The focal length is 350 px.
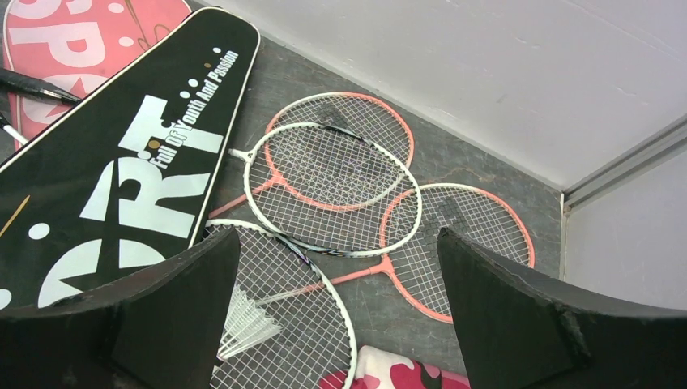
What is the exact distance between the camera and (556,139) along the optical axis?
1.841 ft

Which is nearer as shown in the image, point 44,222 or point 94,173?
point 44,222

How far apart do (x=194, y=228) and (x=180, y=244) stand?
0.02 metres

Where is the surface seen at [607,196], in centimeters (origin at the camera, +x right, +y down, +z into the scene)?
(42.2, 0.1, 55.3)

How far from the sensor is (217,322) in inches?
4.84

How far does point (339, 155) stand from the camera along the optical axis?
1.646 feet

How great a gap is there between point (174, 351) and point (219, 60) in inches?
18.99

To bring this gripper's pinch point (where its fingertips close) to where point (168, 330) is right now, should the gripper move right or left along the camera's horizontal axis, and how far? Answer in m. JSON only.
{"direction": "left", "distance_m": 0.043}

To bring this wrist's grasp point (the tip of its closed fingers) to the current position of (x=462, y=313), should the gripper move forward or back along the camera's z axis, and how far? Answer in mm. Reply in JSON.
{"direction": "back", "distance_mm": 29}

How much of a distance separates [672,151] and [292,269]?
533 millimetres

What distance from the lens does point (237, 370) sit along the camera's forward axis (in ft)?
1.10

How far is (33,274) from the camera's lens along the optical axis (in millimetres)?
302

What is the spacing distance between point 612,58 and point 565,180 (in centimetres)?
22.0

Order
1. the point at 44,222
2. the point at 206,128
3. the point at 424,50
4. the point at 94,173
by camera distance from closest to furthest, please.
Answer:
1. the point at 44,222
2. the point at 94,173
3. the point at 206,128
4. the point at 424,50

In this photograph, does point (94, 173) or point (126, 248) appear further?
point (94, 173)

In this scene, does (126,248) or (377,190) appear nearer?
(126,248)

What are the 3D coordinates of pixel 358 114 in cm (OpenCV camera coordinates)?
(2.6, -13.0, 56.1)

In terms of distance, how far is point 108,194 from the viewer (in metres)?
0.35

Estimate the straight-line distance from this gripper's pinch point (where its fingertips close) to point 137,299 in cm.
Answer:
8.5

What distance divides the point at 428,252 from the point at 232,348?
0.882ft

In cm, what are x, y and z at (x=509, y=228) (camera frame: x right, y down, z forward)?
(24.9, 4.8, 52.0)

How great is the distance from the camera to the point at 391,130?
0.56 metres

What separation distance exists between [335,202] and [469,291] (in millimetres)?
356

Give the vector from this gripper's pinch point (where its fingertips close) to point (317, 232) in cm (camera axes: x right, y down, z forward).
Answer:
(-2.9, 2.8, 28.5)

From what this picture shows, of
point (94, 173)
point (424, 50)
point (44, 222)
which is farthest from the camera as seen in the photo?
point (424, 50)

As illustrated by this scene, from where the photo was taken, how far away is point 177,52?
1.546 ft

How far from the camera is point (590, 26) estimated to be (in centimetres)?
43.4
